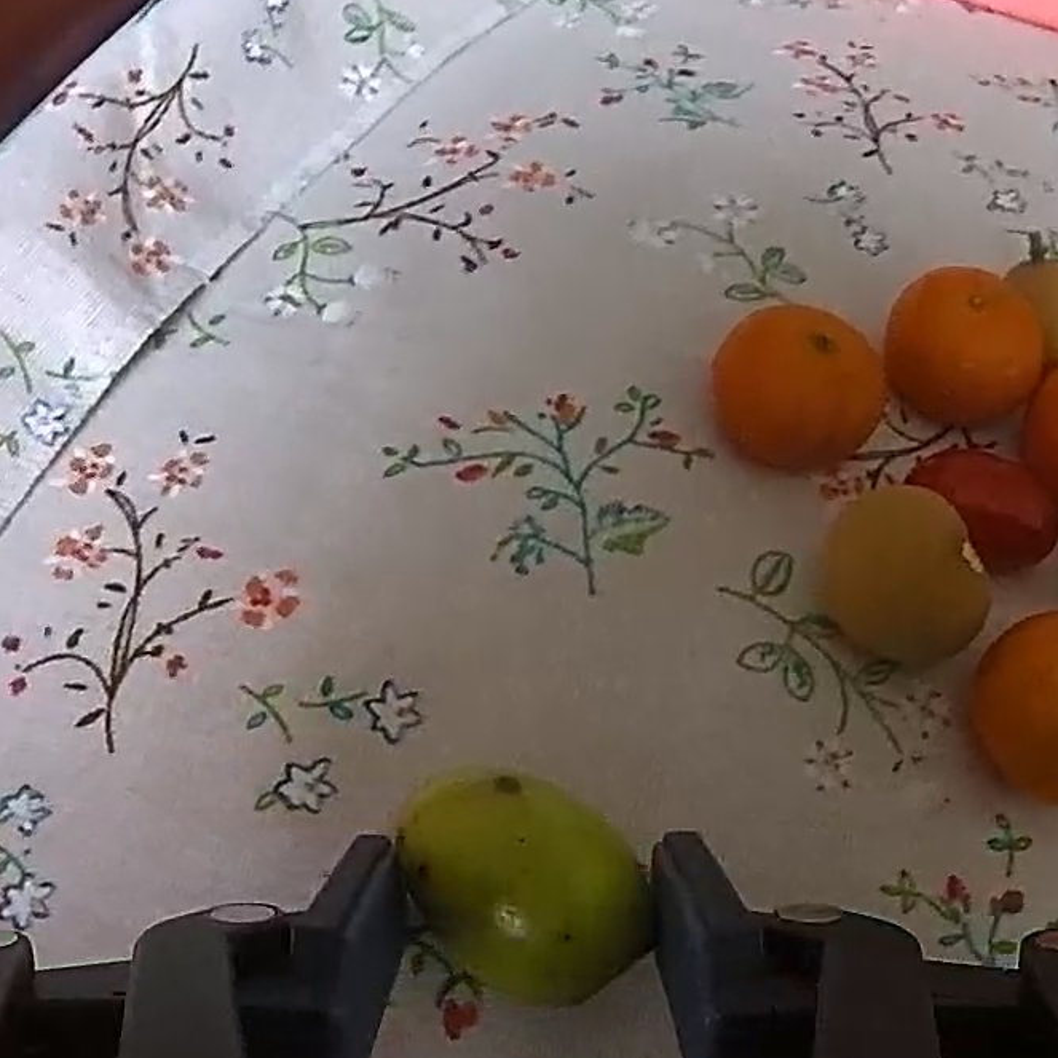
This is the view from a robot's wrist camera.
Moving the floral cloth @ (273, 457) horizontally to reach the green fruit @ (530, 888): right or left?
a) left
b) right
b
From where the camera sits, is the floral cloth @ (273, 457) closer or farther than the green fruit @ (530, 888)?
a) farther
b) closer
a
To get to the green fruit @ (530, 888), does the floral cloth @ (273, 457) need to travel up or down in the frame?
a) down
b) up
a
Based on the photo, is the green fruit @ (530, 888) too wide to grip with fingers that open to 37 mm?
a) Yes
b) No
b
